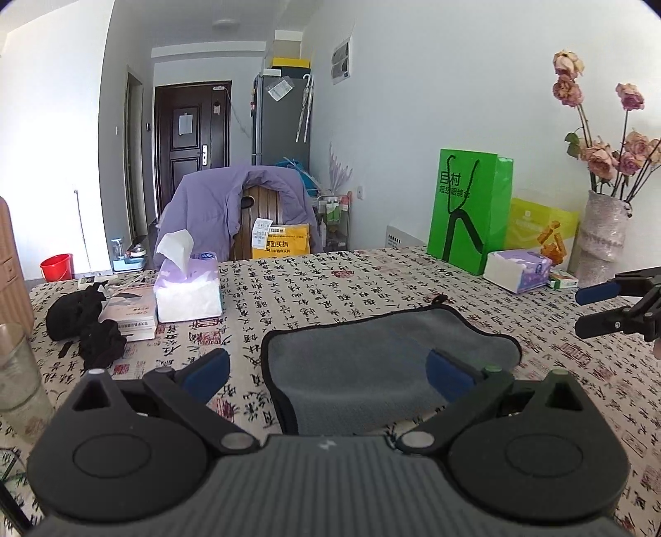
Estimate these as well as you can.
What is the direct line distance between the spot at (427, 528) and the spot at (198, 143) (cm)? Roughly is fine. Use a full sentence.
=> The distance separating the spot at (427, 528) and the spot at (198, 143) is roughly 482 cm.
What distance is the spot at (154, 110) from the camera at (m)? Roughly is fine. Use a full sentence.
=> From the viewpoint of this photo, the spot at (154, 110) is 3.53 m away.
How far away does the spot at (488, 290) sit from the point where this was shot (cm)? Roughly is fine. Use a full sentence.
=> The spot at (488, 290) sits 55 cm from the camera.
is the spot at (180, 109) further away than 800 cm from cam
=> no
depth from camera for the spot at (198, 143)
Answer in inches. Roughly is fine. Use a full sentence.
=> The spot at (198, 143) appears at a camera distance of 157 in.
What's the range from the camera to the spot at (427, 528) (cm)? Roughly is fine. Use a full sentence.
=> Relative to the camera, the spot at (427, 528) sits at a depth of 3 cm.
